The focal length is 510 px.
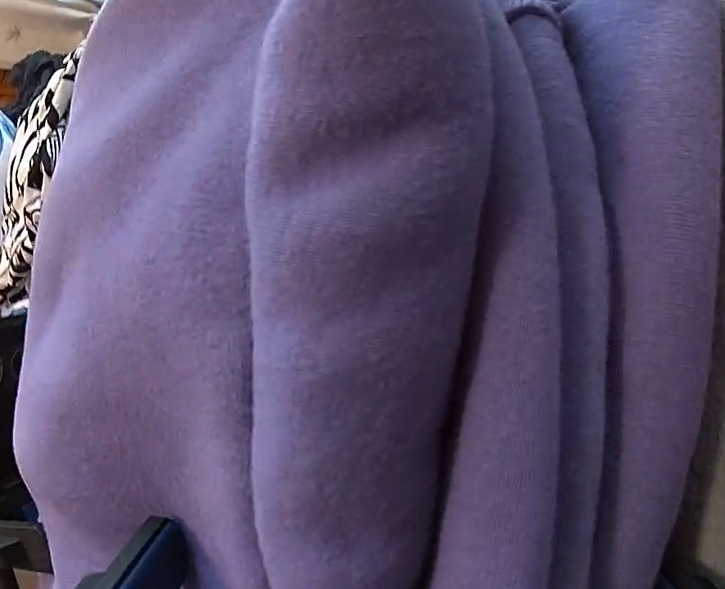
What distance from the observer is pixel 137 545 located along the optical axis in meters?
0.088

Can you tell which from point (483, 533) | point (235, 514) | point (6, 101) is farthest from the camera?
point (6, 101)

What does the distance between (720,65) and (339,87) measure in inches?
3.09

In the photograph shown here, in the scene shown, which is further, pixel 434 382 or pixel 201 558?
pixel 201 558

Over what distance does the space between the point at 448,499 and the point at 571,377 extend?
0.085 ft

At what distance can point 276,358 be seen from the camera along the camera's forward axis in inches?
2.62

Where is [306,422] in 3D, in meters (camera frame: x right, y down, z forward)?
(-0.007, 0.017, 0.064)

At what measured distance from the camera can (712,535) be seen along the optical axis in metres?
0.066

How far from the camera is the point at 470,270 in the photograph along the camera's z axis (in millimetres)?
66

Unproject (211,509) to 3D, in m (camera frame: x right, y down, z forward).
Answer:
(-0.031, 0.042, 0.090)

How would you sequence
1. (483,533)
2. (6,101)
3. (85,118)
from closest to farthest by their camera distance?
1. (483,533)
2. (85,118)
3. (6,101)

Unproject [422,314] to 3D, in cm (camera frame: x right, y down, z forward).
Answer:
(0.8, 0.2, 6.3)

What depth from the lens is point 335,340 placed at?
63mm

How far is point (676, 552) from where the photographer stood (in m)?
0.072

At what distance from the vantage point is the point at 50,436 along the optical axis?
11.6 centimetres

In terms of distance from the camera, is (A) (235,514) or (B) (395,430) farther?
(A) (235,514)

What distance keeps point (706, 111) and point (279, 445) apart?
9.6cm

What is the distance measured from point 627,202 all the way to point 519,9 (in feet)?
0.175

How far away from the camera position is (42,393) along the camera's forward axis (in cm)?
12.0

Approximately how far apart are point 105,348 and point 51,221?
57 mm

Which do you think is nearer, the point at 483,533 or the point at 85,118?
the point at 483,533

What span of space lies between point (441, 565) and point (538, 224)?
5.0 centimetres

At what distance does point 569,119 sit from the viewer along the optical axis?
83 mm
